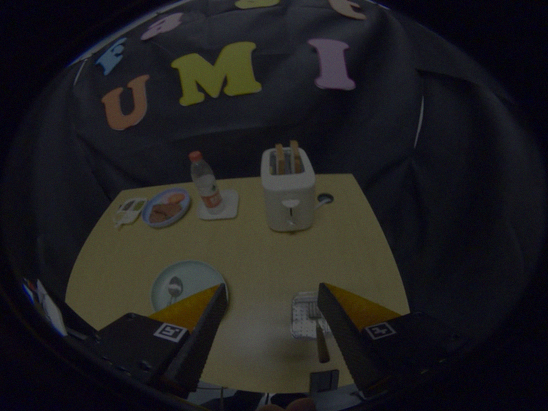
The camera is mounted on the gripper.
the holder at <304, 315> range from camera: 27.3cm
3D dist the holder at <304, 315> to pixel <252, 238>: 27.1cm
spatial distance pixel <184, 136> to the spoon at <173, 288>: 67.6cm
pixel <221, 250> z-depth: 45.5cm
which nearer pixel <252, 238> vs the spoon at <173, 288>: the spoon at <173, 288>
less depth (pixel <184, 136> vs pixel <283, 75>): pixel <283, 75>
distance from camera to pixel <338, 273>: 37.2cm
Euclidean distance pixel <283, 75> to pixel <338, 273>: 75.4cm
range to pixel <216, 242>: 47.9cm
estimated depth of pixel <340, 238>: 45.8cm
